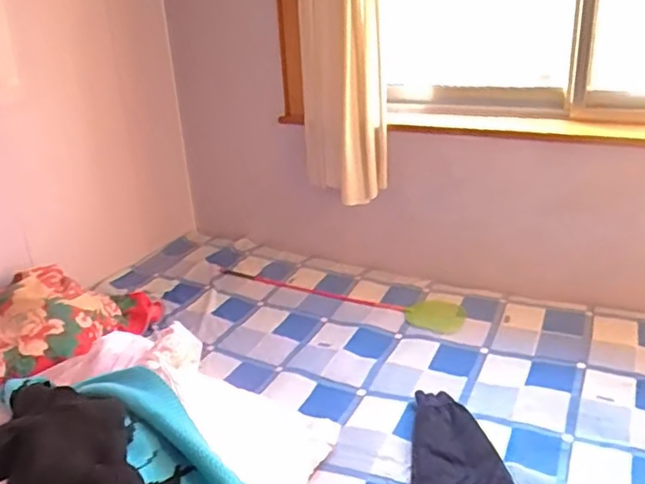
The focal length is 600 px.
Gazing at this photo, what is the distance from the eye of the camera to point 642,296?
86.35 inches

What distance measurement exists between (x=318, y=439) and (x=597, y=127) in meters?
0.945

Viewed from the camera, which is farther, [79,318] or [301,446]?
[79,318]

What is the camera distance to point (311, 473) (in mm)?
1042

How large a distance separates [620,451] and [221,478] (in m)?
0.686

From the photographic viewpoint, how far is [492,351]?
52.81 inches

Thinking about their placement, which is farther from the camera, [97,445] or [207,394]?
[207,394]

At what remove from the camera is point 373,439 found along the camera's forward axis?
1120mm

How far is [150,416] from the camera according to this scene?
855mm

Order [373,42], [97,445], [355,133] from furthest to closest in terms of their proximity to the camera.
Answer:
[355,133], [373,42], [97,445]

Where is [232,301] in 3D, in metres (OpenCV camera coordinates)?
(-0.246, 0.163, 1.645)

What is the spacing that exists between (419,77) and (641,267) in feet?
3.893

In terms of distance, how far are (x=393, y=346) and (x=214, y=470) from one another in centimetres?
63.6

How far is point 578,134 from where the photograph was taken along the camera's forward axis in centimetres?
143.8

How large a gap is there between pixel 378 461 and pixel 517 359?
0.418 m

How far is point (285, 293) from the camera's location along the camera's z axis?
165.0cm

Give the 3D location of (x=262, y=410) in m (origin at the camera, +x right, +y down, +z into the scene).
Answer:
(-0.112, 0.311, 1.122)

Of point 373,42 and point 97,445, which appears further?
point 373,42

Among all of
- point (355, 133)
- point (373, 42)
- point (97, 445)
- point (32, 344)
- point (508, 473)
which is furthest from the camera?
point (355, 133)

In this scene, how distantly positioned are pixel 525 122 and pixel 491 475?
83.3 centimetres

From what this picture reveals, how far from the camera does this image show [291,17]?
1.646 meters

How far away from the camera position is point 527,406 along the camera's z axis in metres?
1.180

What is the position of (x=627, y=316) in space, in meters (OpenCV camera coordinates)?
(0.697, 0.169, 1.421)
